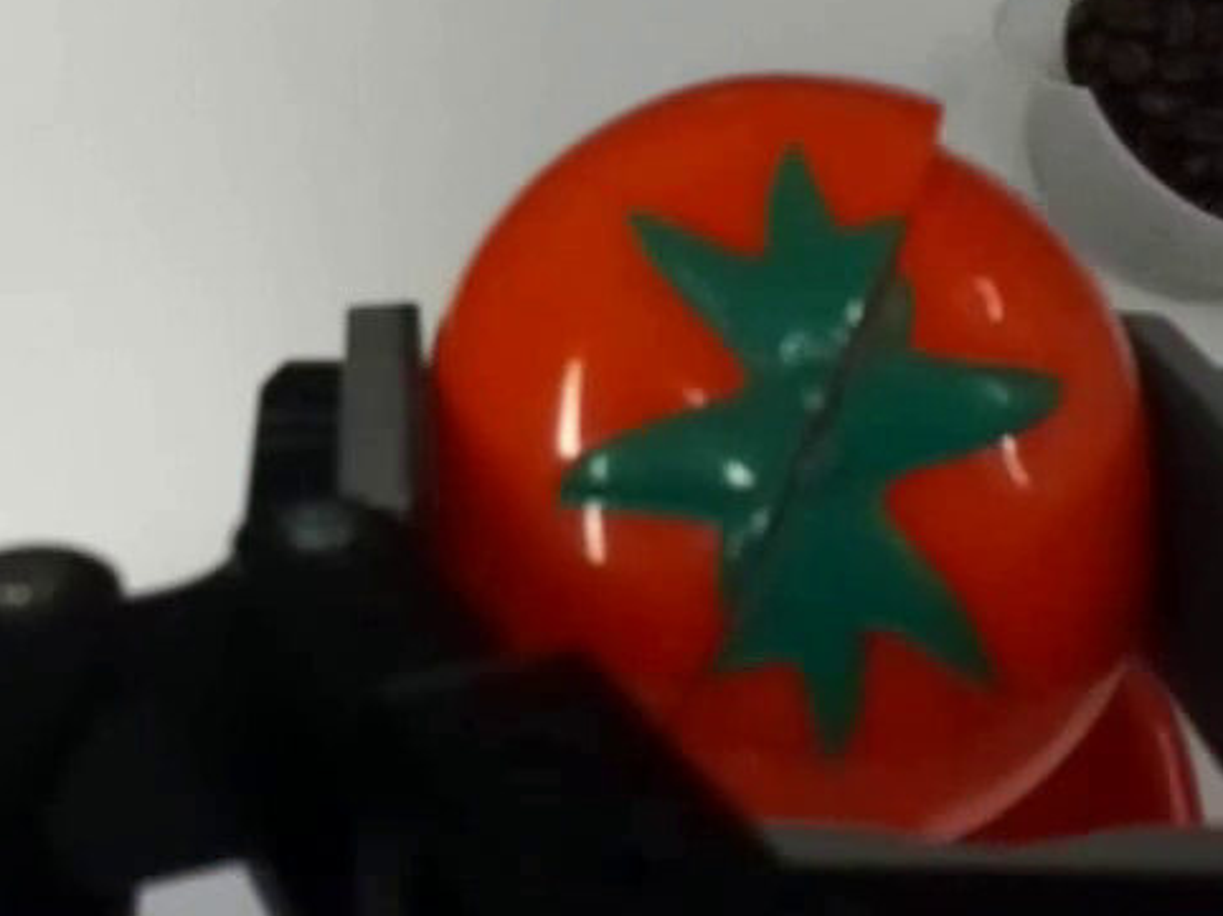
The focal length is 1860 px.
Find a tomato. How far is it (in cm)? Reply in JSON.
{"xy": [787, 463], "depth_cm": 13.7}
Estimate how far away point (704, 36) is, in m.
0.432
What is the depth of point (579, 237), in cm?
15.1
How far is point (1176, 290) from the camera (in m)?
0.396
